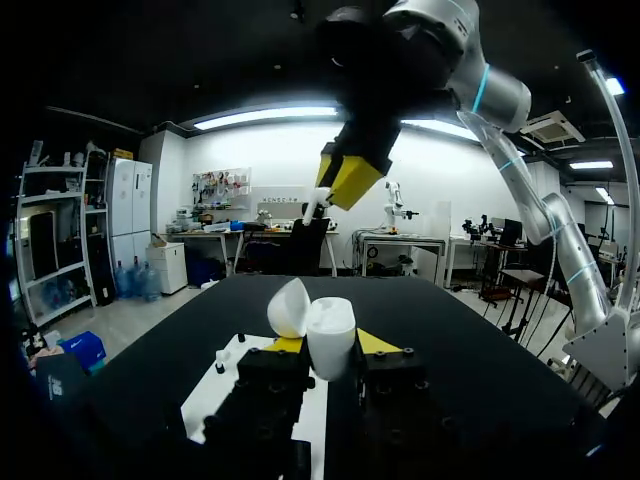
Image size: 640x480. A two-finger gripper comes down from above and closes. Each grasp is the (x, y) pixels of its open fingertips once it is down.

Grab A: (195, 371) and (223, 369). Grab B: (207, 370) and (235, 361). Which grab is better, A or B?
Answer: B

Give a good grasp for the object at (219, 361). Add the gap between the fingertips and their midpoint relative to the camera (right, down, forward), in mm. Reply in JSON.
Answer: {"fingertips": [[208, 369], [236, 365]], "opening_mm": 40, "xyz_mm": [-144, 148, 213]}

